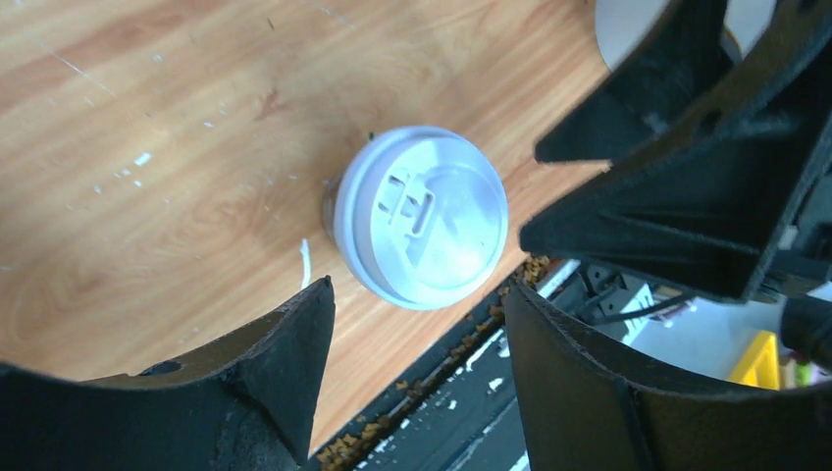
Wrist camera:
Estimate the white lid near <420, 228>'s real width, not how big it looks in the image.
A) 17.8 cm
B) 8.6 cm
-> B
